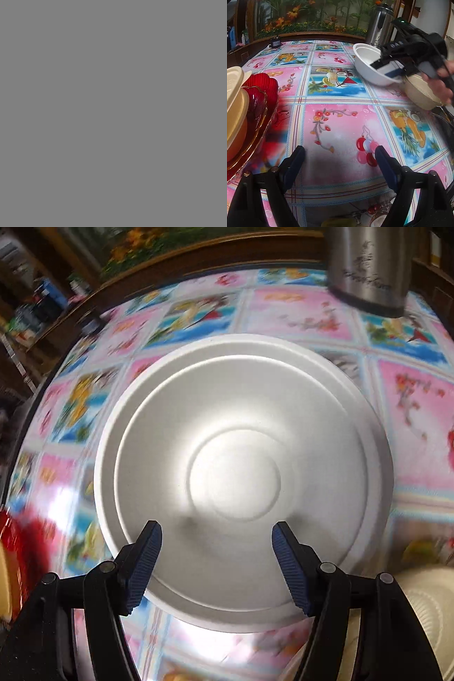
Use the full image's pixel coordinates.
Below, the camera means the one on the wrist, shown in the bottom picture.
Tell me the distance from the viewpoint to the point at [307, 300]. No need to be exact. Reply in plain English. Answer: From where the picture was taken, the point at [307, 300] is about 8 in away.
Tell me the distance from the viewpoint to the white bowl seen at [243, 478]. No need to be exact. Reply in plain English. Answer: From where the picture was taken, the white bowl seen at [243, 478] is about 6 in away.
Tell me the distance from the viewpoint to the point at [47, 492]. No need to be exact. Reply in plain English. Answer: From where the picture was taken, the point at [47, 492] is about 8 in away.
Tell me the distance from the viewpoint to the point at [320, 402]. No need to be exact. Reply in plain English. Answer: From where the picture was taken, the point at [320, 402] is about 5 in away.
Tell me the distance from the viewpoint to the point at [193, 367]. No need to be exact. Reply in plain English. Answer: From where the picture was taken, the point at [193, 367] is about 5 in away.
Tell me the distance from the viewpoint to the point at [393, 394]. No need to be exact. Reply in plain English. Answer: From where the picture was taken, the point at [393, 394] is about 6 in away.
